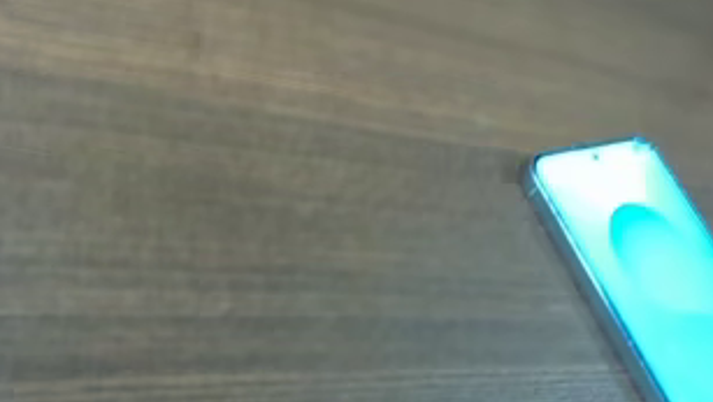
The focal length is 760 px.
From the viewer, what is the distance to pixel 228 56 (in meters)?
0.232

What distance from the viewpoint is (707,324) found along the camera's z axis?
256 mm

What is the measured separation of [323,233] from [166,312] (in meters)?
0.053

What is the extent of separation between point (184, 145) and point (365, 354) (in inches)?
2.95

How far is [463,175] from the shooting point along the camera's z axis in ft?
0.831

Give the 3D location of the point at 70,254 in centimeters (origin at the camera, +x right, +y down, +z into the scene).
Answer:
(-6.7, 1.2, 17.5)

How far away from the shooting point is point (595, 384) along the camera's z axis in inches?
9.08

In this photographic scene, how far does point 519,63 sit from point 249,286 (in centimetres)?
16.4

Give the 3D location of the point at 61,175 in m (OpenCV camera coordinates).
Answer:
(-0.073, -0.006, 0.185)

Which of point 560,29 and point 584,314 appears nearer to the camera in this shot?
point 584,314

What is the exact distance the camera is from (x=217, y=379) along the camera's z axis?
0.176 m

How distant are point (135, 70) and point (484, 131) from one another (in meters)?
0.123

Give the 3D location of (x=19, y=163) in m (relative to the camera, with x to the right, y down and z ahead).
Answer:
(-0.082, -0.009, 0.181)

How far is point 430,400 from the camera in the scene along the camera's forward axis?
0.657 ft

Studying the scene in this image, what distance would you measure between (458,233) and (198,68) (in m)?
0.094

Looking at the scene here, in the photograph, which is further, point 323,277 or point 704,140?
point 704,140

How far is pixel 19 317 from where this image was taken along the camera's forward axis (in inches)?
6.39

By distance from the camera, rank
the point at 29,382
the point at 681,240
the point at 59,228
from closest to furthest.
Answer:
the point at 29,382 → the point at 59,228 → the point at 681,240

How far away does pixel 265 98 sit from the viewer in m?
0.230

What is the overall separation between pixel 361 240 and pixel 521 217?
0.216 feet

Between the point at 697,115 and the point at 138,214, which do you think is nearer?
the point at 138,214

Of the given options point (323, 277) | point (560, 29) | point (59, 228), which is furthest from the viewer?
point (560, 29)

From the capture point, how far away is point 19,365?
15.7 centimetres
